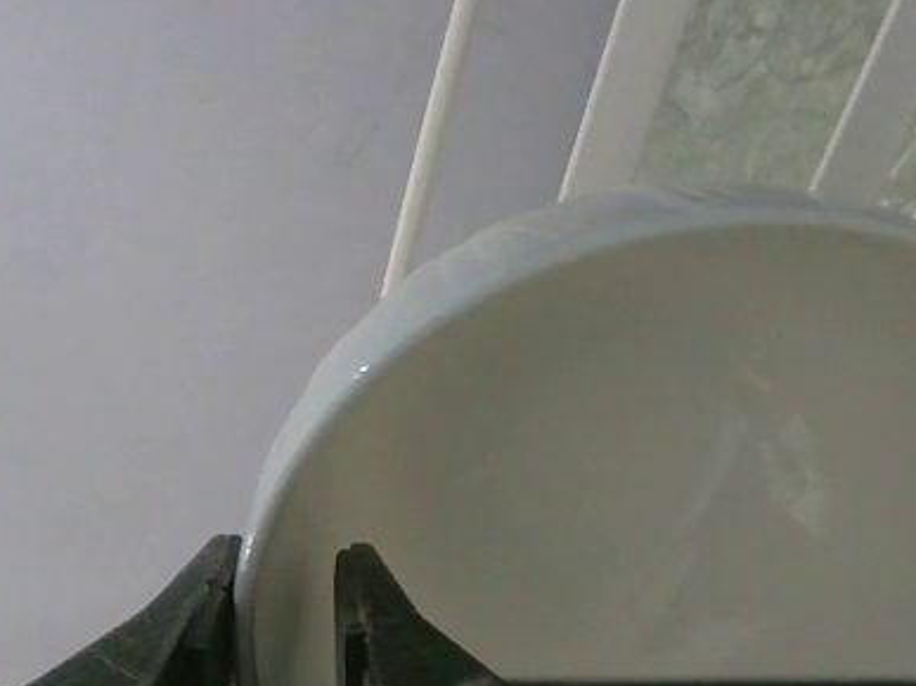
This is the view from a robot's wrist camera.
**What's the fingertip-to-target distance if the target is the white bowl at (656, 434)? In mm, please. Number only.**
62

